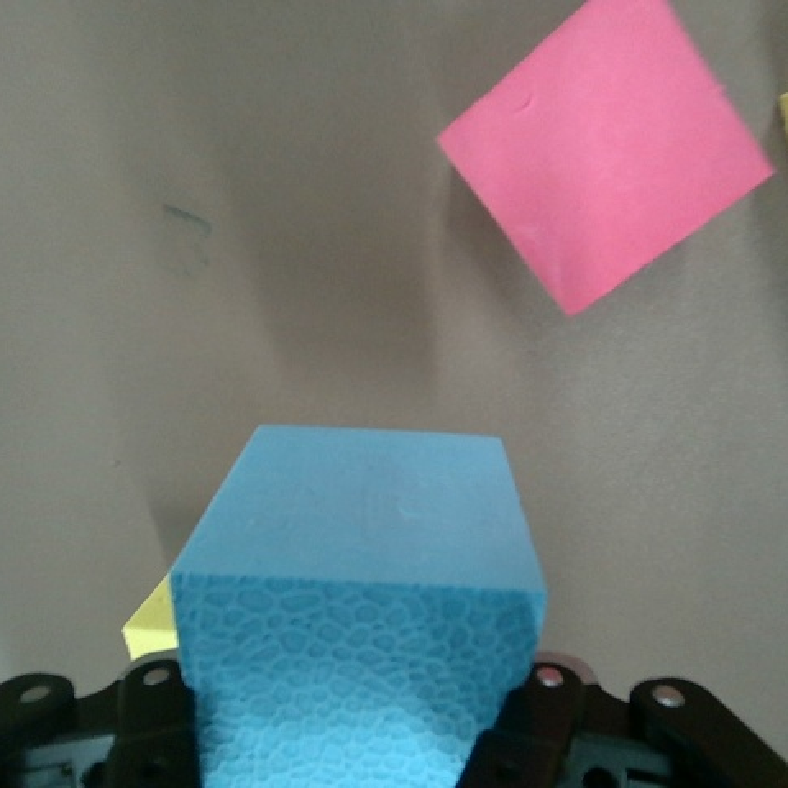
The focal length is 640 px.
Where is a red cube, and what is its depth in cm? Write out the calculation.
Pixel: (606, 148)
Opposite edges: (535, 49), (676, 241)
Size in the image = √((676 - 535)² + (241 - 49)²) = 238 px
True size ≈ 5.8 cm
Depth = focal length × true size / size in the image = 640 × 5.8 / 238 = 15.6 cm
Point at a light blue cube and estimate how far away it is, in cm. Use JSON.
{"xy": [363, 575], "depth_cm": 10.0}
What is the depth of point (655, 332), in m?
0.23
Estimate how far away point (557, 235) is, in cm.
16.5
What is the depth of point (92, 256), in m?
0.25
